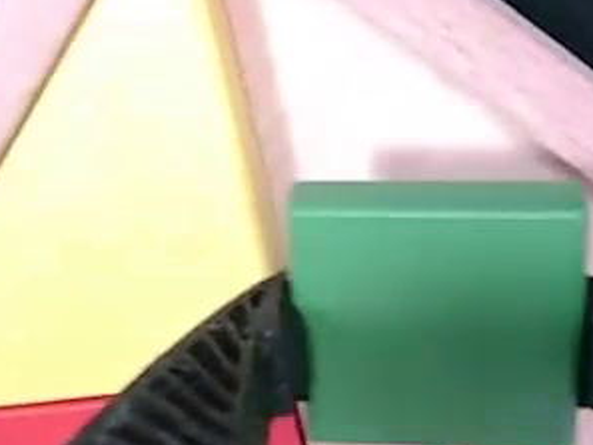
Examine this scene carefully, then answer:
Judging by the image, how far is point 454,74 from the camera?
119 mm

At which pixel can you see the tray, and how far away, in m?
(442, 24), 0.116 m

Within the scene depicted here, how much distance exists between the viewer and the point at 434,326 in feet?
0.380

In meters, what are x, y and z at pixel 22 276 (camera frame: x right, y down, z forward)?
(-0.039, 0.008, 0.138)

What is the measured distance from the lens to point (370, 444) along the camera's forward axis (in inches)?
4.91

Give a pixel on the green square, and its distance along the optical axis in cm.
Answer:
[438, 310], 11.5 cm

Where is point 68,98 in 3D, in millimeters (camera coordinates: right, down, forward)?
(-30, -17, 125)

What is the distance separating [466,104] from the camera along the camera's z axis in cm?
12.3

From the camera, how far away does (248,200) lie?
5.08 inches

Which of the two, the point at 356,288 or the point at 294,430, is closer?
the point at 356,288

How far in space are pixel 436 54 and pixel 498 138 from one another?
0.016m

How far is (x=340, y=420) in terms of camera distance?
12.5 centimetres

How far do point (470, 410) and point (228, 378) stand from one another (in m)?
0.033

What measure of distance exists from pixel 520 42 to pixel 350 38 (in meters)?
0.023

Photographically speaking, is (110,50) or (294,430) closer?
(110,50)

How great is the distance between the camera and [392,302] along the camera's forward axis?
11.6cm

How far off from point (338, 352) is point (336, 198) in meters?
0.021

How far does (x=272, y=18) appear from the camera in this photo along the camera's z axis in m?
0.120
